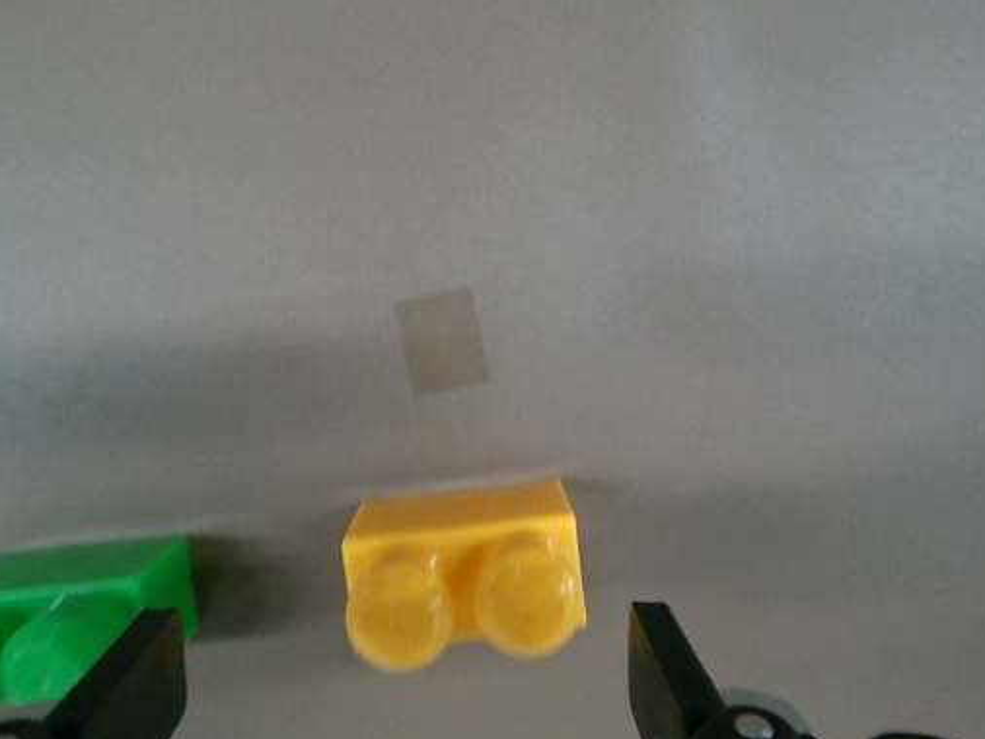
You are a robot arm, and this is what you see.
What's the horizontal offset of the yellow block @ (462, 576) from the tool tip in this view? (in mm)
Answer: right 11
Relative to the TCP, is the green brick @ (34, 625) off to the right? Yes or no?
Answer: No
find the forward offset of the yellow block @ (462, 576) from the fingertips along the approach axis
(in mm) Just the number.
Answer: 31
